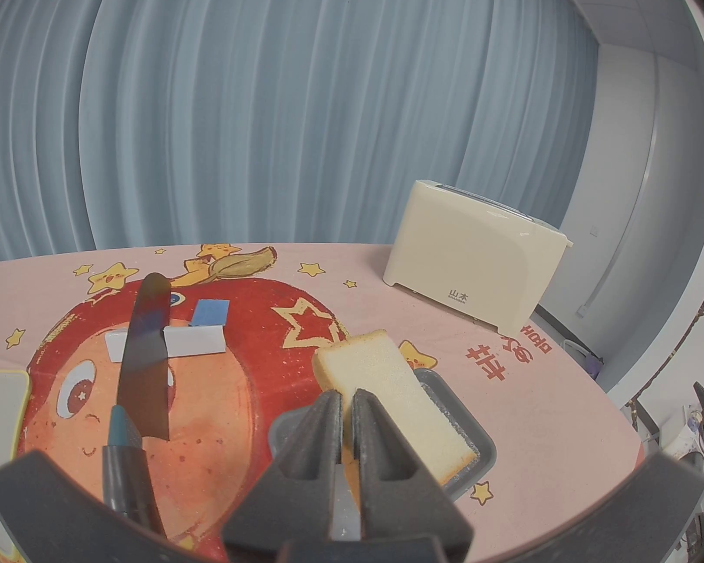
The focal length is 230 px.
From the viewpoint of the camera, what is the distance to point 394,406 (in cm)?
8.1

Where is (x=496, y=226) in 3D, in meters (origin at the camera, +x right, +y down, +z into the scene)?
(0.173, -0.065, 0.242)

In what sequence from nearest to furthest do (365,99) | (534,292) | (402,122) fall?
1. (534,292)
2. (365,99)
3. (402,122)

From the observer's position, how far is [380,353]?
0.324ft

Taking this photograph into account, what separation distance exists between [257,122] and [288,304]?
69.8 cm

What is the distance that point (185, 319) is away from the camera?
205mm

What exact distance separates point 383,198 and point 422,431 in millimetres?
990

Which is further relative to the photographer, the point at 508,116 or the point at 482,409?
the point at 508,116

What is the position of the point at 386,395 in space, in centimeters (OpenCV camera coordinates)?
(1.4, 4.5, 8.4)

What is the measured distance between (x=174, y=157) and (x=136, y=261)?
58.1cm

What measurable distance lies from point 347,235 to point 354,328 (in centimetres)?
80.9

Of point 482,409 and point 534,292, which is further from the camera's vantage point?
point 534,292

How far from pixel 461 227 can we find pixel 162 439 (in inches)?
14.02

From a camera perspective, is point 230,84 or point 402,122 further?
point 402,122

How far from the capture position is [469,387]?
205 mm

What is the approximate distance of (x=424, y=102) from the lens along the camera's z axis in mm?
773

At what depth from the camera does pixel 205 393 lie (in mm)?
148

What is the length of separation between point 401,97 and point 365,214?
0.521 meters

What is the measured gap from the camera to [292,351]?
0.208 metres

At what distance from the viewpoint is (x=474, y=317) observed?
304 mm

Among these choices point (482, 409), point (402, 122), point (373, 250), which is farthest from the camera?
point (402, 122)

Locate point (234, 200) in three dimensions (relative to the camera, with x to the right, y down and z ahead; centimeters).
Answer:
(-42.6, -29.8, 73.8)

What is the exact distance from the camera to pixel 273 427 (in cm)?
13.3
